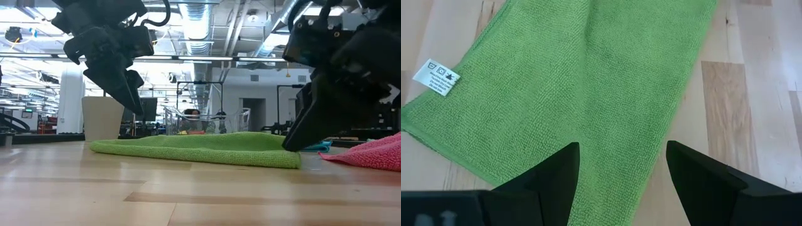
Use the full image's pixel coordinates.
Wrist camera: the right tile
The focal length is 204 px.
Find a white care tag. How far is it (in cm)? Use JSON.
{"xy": [437, 77], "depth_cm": 17.1}
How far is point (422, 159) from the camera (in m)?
0.16
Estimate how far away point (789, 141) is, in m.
0.19
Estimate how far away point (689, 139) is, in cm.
18.0
